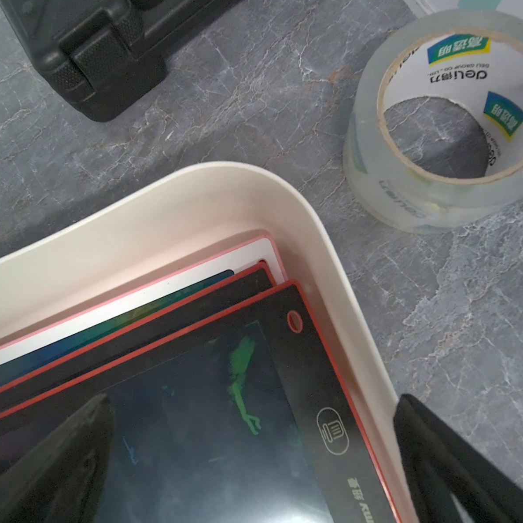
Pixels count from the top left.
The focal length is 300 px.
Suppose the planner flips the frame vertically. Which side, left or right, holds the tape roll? right
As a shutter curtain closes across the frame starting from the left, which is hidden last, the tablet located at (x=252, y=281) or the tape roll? the tape roll
